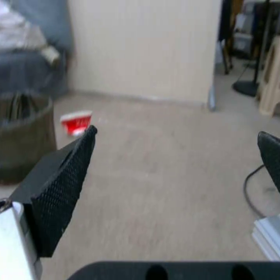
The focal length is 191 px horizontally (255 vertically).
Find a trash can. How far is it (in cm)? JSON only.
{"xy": [12, 137], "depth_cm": 51.8}
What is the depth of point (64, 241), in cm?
56.4
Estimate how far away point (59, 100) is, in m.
1.470
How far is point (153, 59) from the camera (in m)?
1.500
